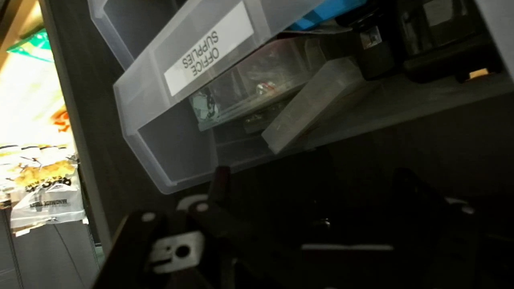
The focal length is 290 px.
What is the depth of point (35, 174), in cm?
169.0
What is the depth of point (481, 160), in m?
0.338
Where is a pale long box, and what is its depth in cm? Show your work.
Location: (313, 106)
Endpoints: (267, 143), (359, 68)
Span in the image = sqrt((359 - 267)^2 + (143 - 68)^2) = 119 px
Real span ≈ 9.9 cm
Depth = focal length * real span / span in the image = 290 * 9.9 / 119 = 24.1 cm
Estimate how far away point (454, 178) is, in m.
0.368
